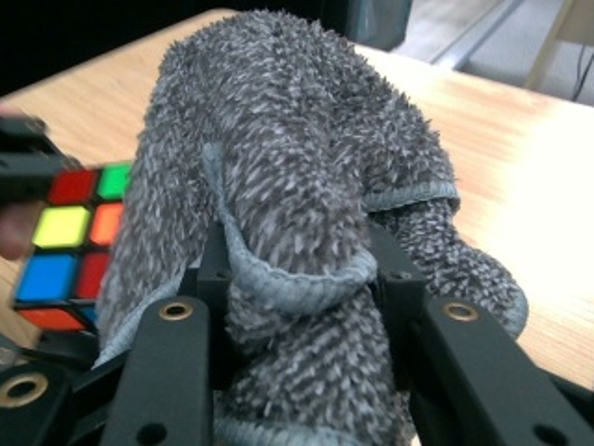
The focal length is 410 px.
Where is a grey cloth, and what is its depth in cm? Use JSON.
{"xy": [286, 186], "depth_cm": 7.4}
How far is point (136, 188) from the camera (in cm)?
9.8
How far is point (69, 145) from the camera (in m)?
0.374
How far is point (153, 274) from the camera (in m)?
0.085
